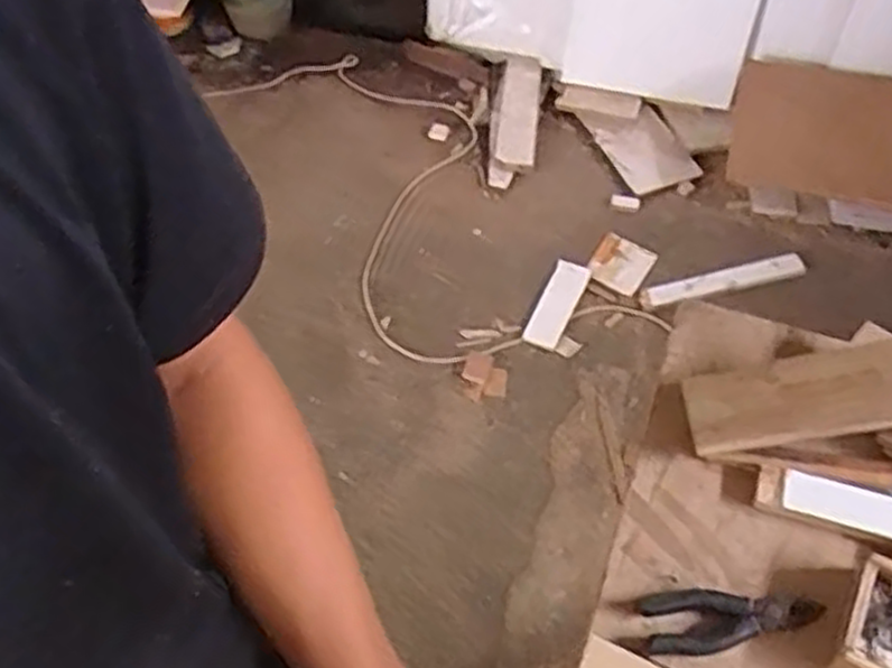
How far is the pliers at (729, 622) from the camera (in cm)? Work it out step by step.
Opposite edges: (633, 608), (825, 608)
True size across the view ≈ 15.2 cm
Size in pixels = 825 − 633 = 192 px
Focal length ≈ 840 px
Distance from the camera = focal length × true size ÷ size in pixels = 840 × 15.2 ÷ 192 = 66.5 cm
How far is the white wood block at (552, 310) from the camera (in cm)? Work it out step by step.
Opposite edges: (576, 263), (536, 346)
True size across the view ≈ 19.3 cm
Size in pixels = √((576 − 536)² + (346 − 263)²) = 92 px
Distance from the camera = focal length × true size ÷ size in pixels = 840 × 19.3 ÷ 92 = 176.2 cm
